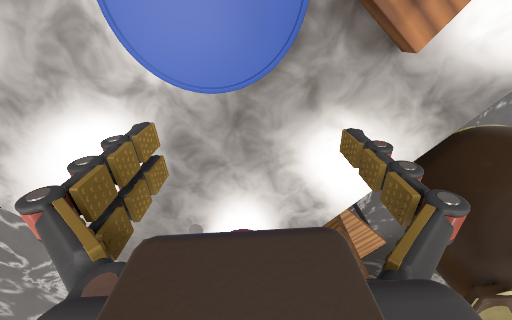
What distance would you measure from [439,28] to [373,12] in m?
0.081

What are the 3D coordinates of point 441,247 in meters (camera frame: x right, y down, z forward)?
(0.065, 0.031, 0.079)

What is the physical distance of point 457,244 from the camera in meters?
0.458

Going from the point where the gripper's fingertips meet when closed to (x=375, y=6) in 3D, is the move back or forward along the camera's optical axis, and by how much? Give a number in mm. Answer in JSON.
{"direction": "forward", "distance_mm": 99}

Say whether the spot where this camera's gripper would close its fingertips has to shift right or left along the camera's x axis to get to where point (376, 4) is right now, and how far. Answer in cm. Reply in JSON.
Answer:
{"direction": "right", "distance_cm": 14.4}

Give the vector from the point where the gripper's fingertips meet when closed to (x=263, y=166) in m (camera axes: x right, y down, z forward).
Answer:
(0.017, 0.023, 0.242)

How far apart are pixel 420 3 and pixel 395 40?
0.150ft

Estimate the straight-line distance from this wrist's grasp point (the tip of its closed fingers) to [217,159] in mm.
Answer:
242

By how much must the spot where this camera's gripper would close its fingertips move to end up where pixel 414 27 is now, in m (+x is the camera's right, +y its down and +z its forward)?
(0.196, -0.150, 0.106)

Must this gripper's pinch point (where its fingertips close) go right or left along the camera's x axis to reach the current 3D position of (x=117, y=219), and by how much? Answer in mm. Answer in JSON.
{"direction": "left", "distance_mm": 66}

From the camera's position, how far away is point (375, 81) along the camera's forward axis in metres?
0.342

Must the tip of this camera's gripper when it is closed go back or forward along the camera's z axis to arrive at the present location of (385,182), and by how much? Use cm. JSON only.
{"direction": "back", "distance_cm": 5.4}

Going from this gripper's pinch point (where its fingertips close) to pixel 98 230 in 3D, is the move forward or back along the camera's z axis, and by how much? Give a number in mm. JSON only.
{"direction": "back", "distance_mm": 59}

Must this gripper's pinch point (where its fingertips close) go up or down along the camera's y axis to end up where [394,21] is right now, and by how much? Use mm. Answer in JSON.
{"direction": "up", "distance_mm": 155}

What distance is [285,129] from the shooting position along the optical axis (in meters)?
0.376

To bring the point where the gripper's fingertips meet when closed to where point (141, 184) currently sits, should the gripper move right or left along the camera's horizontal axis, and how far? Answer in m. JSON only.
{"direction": "left", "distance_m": 0.066}

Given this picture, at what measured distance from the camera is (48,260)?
188.5cm

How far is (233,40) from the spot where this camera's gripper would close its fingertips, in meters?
0.131

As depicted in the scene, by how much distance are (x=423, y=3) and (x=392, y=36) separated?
4.3 cm

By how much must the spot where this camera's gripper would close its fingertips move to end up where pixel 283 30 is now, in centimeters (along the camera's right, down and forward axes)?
(3.1, -12.1, 6.1)
